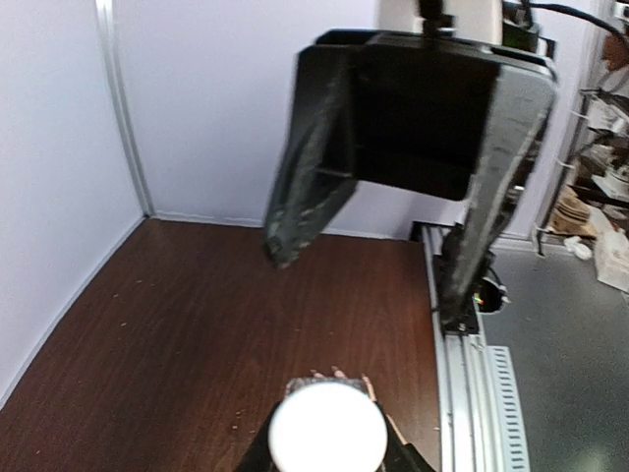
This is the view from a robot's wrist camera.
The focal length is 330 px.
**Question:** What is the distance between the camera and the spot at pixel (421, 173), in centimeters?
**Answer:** It's about 13.6cm away.

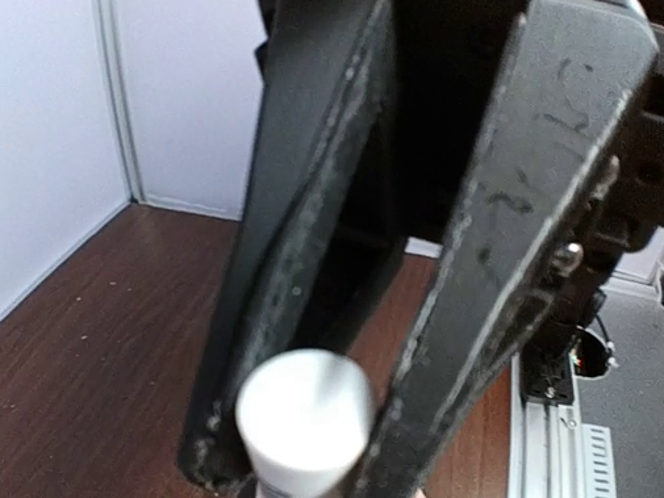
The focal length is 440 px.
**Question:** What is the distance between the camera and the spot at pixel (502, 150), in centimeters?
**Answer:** It's about 4.5cm away.

